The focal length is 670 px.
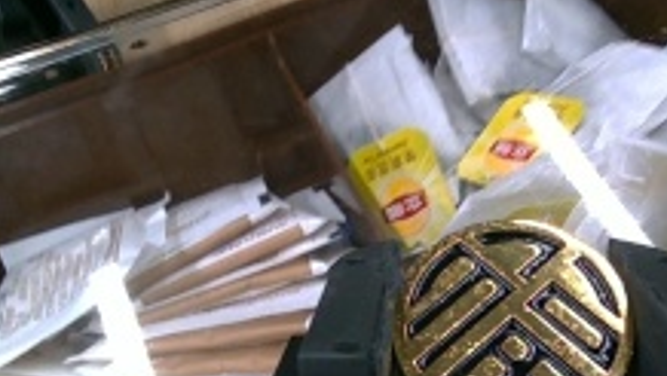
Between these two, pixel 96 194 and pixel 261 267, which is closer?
pixel 261 267

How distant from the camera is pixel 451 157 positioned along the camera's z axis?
0.592 ft

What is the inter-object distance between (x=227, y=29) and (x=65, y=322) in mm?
87

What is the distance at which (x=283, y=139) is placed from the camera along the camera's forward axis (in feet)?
0.711

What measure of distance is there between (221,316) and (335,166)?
0.191 ft

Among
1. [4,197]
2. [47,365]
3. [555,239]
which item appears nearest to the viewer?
[555,239]

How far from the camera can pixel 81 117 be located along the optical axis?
19.4cm

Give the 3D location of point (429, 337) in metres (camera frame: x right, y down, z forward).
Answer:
(0.013, 0.020, 0.088)

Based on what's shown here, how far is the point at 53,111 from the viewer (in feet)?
0.625

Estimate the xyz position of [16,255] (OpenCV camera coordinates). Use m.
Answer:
(-0.089, 0.020, 0.205)

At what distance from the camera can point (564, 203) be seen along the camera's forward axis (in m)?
0.149

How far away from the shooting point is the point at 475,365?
8.4 cm

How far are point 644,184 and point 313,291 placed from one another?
0.083 meters

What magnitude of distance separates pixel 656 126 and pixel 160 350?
0.131 meters

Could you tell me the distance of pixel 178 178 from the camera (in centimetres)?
21.5

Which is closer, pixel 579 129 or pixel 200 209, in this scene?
pixel 579 129

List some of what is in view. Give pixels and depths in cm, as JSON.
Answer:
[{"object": "round gold-and-black knob", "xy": [512, 331], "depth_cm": 8.6}]

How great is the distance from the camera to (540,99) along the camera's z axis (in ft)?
0.576
